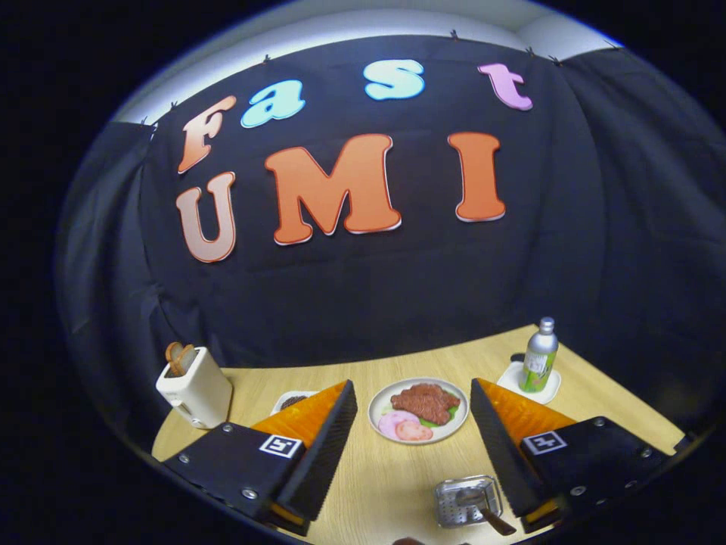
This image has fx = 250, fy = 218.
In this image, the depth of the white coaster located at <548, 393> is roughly 338 mm.
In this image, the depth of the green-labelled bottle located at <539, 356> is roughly 334 mm.
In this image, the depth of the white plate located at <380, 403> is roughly 459 mm.
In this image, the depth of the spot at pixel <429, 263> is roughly 666 mm.
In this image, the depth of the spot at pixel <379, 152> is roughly 583 mm.
